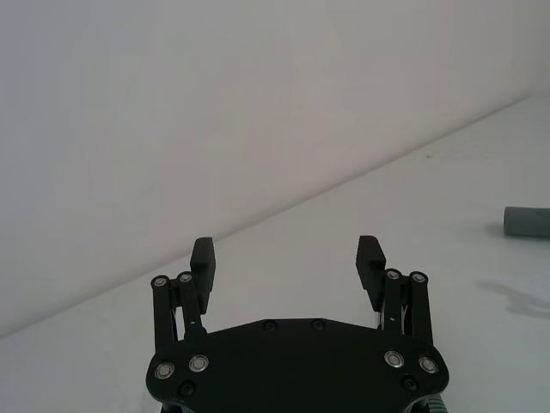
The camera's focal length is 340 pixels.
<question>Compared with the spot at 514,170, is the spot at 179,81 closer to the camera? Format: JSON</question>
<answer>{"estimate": true}</answer>
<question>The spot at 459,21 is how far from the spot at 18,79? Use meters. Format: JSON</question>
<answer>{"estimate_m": 0.60}</answer>
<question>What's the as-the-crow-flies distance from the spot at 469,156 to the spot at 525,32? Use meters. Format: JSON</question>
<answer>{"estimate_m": 0.32}</answer>
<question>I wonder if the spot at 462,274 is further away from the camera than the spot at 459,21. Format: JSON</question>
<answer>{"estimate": false}</answer>
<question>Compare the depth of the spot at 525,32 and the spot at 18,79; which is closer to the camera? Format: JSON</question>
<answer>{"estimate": "spot at 18,79"}</answer>
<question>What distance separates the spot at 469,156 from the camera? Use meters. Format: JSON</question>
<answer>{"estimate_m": 0.53}</answer>
